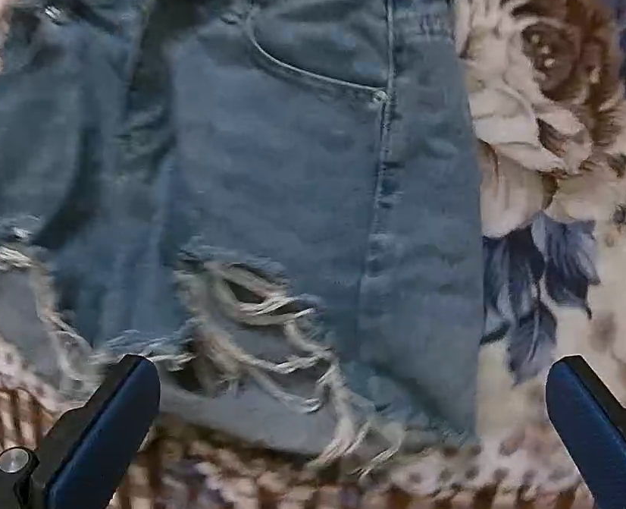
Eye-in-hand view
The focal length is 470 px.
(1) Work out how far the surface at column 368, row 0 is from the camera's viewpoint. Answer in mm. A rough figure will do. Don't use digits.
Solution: two hundred fifty-seven millimetres
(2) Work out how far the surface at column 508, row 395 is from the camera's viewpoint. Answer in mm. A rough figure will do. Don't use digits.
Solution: two hundred sixty-two millimetres
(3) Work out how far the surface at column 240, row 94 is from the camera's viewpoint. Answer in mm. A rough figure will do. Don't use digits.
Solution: two hundred seventy-nine millimetres
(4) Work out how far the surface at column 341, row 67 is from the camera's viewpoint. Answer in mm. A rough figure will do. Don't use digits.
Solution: two hundred sixty-six millimetres
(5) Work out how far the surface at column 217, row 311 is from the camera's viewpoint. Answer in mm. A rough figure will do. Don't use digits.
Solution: two hundred eighty-four millimetres
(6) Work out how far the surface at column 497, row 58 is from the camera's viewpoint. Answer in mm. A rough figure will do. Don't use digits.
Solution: two hundred forty-eight millimetres
